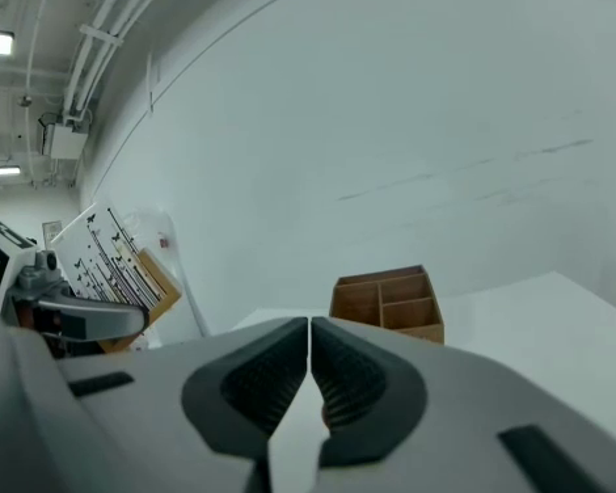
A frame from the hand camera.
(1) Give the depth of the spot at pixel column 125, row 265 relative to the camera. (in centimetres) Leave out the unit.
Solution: 16.4
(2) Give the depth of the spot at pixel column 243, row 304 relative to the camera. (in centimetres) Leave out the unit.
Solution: 95.7
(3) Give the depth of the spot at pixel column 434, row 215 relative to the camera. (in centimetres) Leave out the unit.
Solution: 54.7
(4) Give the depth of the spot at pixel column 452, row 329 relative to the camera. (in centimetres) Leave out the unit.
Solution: 31.8
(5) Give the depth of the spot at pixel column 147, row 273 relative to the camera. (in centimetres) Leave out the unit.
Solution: 17.2
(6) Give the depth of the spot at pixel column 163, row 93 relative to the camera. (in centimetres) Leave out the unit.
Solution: 92.8
